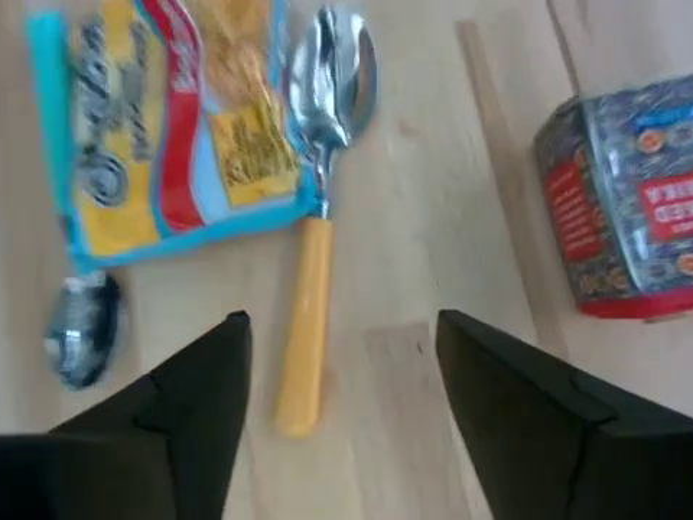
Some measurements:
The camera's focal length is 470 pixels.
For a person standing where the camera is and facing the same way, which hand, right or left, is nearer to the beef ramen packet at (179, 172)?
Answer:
Left.
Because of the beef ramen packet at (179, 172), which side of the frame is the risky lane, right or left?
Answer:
Left.
